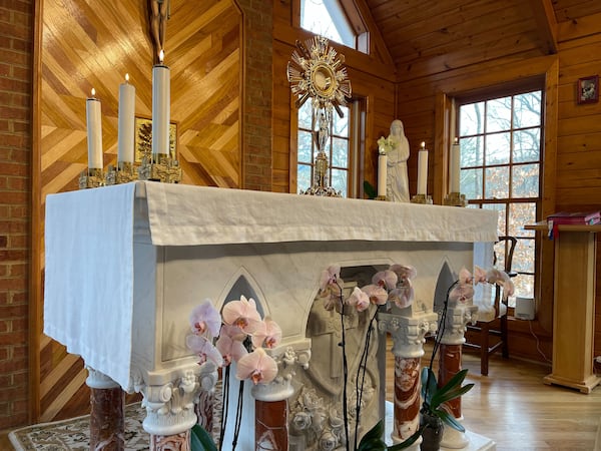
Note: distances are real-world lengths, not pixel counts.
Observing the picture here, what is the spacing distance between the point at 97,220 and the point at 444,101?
4029 mm

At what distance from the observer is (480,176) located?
14.4ft

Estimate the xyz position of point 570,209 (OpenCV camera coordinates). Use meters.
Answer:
(2.12, -0.12, 3.66)

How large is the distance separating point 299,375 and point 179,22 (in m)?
2.49

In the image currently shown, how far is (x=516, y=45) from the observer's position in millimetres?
4031

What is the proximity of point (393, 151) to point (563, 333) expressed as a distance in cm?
206

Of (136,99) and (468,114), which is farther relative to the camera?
(468,114)

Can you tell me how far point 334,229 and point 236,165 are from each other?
2.11m

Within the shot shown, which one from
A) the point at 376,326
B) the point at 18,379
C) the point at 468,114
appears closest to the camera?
the point at 376,326

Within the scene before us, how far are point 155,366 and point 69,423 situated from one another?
1.92 m

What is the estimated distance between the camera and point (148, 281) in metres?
1.06

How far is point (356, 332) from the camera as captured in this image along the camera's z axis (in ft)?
6.23

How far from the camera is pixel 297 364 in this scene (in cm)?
137

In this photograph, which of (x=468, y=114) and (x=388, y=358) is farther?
(x=468, y=114)

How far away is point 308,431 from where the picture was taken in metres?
1.72

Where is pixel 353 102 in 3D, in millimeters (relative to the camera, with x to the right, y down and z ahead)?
(524, -1223, 4652)

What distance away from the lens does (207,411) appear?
1668 mm

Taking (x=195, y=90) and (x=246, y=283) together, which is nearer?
(x=246, y=283)

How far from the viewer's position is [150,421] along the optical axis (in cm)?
107

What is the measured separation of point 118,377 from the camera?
40.9 inches

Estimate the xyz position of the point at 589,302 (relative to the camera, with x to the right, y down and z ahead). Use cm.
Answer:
(199, 53, 321)

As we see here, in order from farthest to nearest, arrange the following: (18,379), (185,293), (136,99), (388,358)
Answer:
(388,358) → (136,99) → (18,379) → (185,293)

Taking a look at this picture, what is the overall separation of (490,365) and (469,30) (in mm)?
2971
